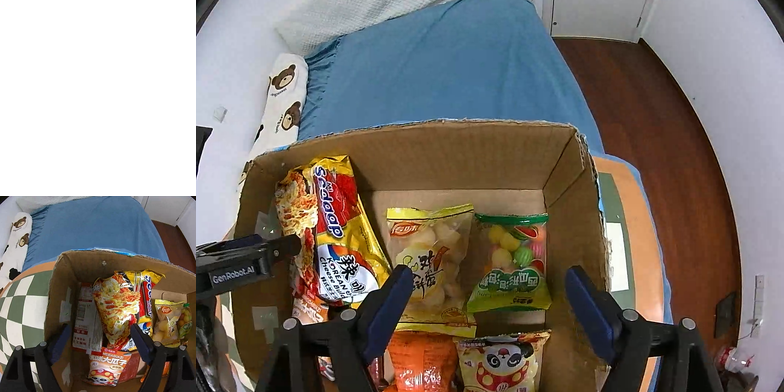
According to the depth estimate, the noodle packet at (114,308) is 12.2 cm from the camera.
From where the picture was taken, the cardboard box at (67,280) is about 13.0 cm away.
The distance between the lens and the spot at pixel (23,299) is 19.1 cm.
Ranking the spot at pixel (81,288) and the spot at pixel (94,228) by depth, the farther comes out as the spot at pixel (94,228).
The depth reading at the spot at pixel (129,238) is 56.8 cm.
